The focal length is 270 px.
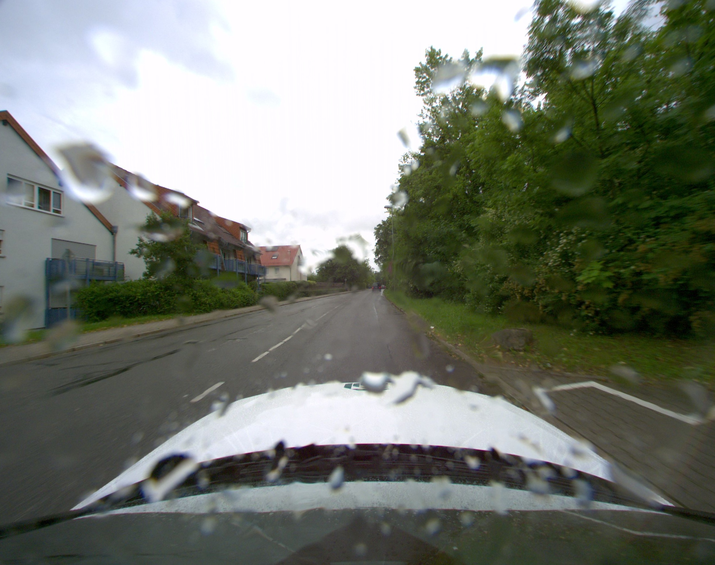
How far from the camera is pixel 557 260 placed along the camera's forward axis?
5768 millimetres

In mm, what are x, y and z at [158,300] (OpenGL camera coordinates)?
(-11429, -1101, -14970)

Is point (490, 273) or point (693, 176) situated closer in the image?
point (693, 176)

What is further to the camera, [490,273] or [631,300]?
[490,273]

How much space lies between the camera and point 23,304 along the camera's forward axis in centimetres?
1397

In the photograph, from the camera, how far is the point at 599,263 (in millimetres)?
5177

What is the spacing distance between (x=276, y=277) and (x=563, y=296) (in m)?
48.2

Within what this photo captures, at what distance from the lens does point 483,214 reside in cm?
1004

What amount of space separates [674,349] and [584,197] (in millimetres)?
3651

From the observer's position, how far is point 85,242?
17.2 meters

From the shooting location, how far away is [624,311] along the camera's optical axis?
4.81 m

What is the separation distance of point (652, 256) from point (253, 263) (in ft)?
110

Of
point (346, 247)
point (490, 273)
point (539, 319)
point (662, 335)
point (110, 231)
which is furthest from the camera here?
point (346, 247)

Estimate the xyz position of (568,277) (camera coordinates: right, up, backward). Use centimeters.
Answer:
(427, 7, -555)

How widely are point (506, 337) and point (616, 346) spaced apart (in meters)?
1.67

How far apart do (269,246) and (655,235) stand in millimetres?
56441

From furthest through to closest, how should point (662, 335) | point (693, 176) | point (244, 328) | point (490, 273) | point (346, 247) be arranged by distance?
1. point (346, 247)
2. point (244, 328)
3. point (490, 273)
4. point (693, 176)
5. point (662, 335)

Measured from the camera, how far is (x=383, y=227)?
163ft

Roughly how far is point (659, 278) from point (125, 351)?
37.0 feet

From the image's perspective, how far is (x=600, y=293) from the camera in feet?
16.3

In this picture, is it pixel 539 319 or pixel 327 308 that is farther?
pixel 327 308

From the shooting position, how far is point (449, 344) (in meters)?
6.35

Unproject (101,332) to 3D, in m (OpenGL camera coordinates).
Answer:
(-9.69, -1.89, -9.94)
